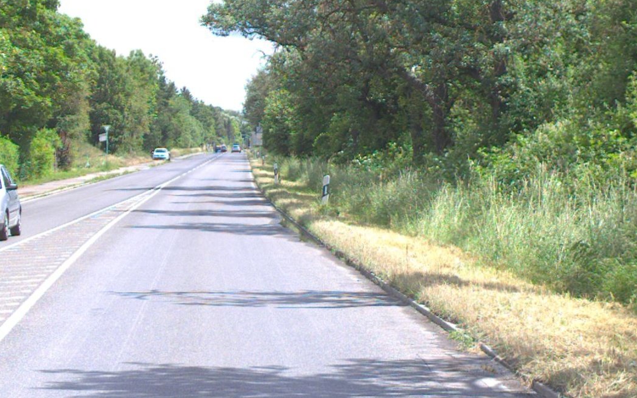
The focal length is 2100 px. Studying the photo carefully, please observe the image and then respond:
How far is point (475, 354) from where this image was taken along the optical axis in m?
16.8

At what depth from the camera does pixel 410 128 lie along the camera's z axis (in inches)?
3008

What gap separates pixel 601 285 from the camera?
74.0 ft

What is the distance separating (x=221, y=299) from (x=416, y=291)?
2.11 metres

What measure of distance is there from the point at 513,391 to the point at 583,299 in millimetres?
6653

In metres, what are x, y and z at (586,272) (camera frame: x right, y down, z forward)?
(3.05, 0.83, 24.09)

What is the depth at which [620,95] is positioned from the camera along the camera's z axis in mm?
35283

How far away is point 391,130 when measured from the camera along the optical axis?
252 feet

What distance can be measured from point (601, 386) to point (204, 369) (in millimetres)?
3465

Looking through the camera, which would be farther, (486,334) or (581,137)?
(581,137)

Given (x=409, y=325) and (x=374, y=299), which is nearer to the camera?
(x=409, y=325)

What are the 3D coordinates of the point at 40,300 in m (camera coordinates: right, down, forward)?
(-2.96, 1.08, 22.21)

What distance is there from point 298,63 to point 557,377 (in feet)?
200

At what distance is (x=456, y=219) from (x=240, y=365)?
22.9 meters

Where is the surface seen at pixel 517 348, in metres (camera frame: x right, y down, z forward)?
(1.53, 1.14, 16.28)

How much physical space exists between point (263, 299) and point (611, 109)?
12360 mm

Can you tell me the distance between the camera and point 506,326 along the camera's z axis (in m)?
17.4

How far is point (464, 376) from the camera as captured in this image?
15.2m

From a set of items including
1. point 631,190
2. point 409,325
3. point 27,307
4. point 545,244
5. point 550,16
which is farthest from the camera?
point 550,16

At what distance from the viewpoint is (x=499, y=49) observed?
40.9 meters

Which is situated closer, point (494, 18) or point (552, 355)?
point (552, 355)

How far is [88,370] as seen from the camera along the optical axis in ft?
49.8

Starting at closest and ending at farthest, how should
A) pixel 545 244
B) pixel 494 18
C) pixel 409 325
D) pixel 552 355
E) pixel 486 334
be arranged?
pixel 552 355 → pixel 486 334 → pixel 409 325 → pixel 545 244 → pixel 494 18
